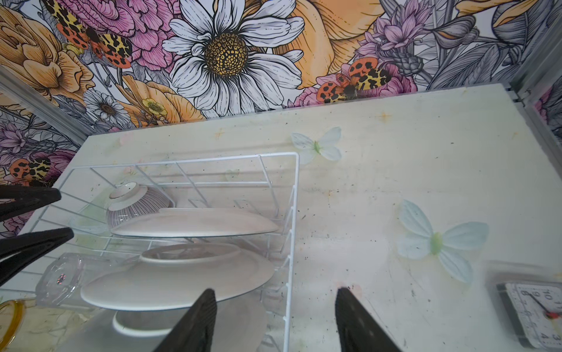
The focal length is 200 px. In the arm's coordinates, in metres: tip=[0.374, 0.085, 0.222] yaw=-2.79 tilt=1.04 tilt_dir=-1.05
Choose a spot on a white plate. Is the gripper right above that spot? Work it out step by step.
White plate: at (159, 282)
Spot straight below the gripper: (314, 309)
Error right in the picture ≈ -0.114 m
Error up in the picture ≈ 0.016 m
Picture right, in the arm's axes = (cos(yaw), sin(yaw)) = (cos(-2.79), sin(-2.79)) = (-0.939, -0.344)
Picture up, in the arm's axes = (-sin(yaw), cos(yaw)) = (0.344, -0.939)
Move = error right × picture right + error up × picture up = -0.114 × (-0.939, -0.344) + 0.016 × (0.344, -0.939) = (0.113, 0.024) m
Goal = tip + move = (0.374, 0.085) + (0.113, 0.024) = (0.487, 0.109) m
Distance to move = √(0.113² + 0.024²) = 0.116 m
Lined up (within 0.02 m)? 0.116 ≥ 0.02, so no
